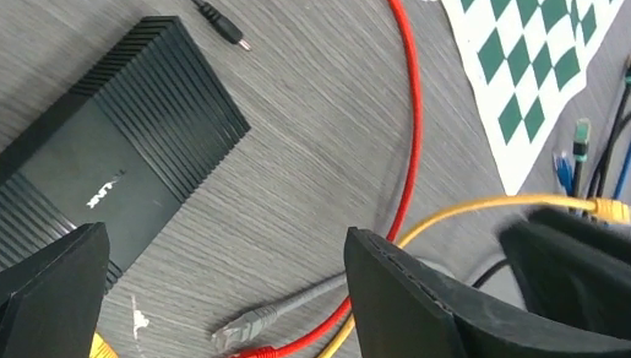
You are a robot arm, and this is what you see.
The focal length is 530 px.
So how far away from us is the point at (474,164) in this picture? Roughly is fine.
About 48 centimetres.
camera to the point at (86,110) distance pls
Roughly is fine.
About 19 centimetres.
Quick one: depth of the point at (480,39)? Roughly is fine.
About 45 centimetres.
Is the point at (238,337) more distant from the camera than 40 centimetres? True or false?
False.
